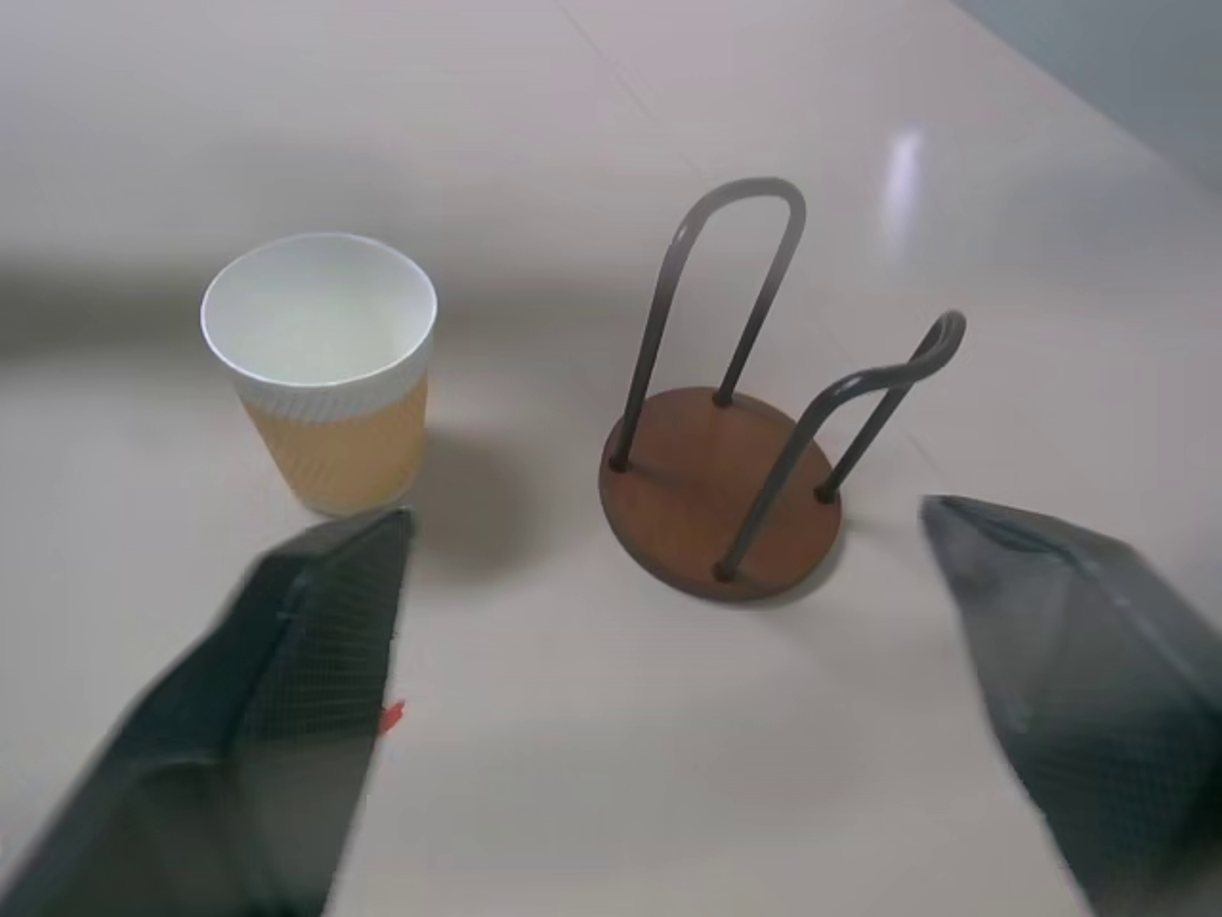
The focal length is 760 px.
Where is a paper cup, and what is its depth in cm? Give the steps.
Position in the image: (319, 319)
Endpoints: (278, 240), (412, 478)
Size in pixels = √((412 − 278)² + (478 − 240)²) = 273 px
Actual size ≈ 10.0 cm
Distance from the camera = focal length × actual size ÷ size in pixels = 760 × 10.0 ÷ 273 = 27.8 cm
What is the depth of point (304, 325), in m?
0.27
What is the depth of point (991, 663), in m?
0.09
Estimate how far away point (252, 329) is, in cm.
25.8
